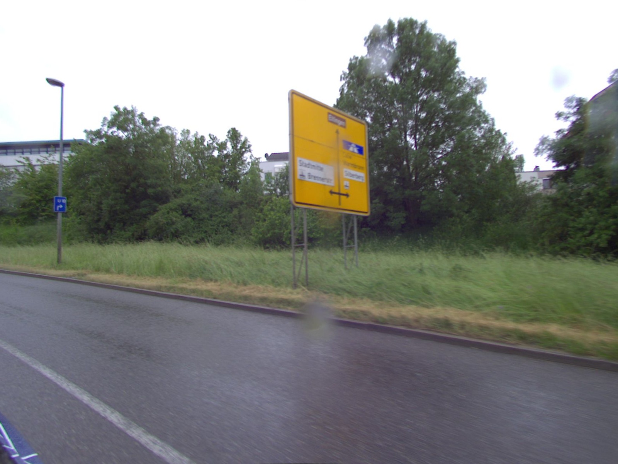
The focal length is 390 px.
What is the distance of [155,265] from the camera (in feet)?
41.9

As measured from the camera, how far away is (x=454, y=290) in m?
6.70

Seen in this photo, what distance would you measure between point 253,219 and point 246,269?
17167mm

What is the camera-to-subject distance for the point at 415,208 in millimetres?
23604

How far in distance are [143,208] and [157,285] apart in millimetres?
19912

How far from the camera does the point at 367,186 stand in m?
10.2

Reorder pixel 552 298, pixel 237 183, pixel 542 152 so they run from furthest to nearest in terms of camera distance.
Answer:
pixel 237 183 → pixel 542 152 → pixel 552 298

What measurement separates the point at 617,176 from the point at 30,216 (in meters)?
45.8

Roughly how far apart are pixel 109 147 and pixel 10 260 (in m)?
9.44

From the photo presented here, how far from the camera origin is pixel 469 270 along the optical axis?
879 cm

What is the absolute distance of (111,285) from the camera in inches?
434

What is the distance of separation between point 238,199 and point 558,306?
24.3 meters

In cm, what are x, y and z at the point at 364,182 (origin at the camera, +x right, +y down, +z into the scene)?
(145, -127, 1015)

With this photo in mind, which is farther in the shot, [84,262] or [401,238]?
[401,238]

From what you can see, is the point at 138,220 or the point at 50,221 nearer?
the point at 138,220

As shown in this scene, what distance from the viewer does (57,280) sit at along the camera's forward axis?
1309 cm

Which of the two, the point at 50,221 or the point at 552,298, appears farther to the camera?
the point at 50,221

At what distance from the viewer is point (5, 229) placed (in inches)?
1423

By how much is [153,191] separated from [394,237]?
16776mm

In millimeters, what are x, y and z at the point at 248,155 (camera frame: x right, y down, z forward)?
(-6059, -7355, 38150)

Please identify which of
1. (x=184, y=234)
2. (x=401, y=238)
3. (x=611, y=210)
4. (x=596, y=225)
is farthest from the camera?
(x=184, y=234)

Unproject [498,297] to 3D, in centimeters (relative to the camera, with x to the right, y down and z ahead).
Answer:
(297, 100, 608)

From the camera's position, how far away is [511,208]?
2444 cm
